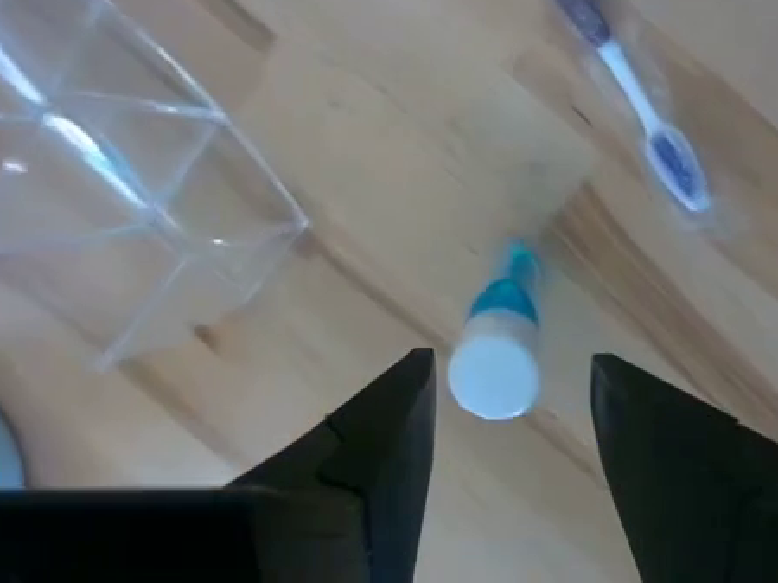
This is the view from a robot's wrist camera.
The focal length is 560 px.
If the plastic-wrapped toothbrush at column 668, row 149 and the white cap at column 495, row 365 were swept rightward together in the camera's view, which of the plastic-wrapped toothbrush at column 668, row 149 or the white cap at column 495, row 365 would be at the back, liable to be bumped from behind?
the white cap

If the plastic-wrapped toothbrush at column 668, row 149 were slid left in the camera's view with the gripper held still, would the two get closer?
yes

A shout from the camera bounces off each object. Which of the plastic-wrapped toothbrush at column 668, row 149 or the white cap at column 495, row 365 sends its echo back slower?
the plastic-wrapped toothbrush

